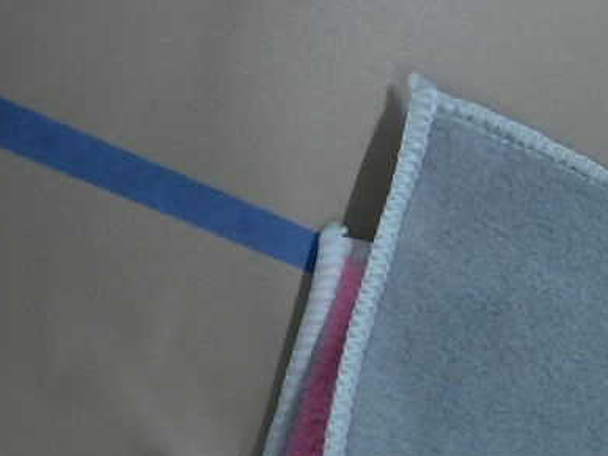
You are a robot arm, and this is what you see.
Does the point at (201, 33) lie beyond 7 centimeters of the camera? (yes/no)
Answer: yes
Ranking the point at (49, 14) and the point at (407, 213) by distance from the camera, which comes out farther?
Answer: the point at (407, 213)
For my depth test, please say which of the point at (549, 131) and the point at (162, 379) is the farther object.
Answer: the point at (549, 131)
Where along the depth axis is the point at (336, 176), counting from the camera?
Answer: 18.6 centimeters
Kindly provide the distance between the point at (336, 176) and the point at (549, 131).
Answer: 6.9 centimeters
The point at (462, 444) — depth?
Answer: 20.1 centimeters
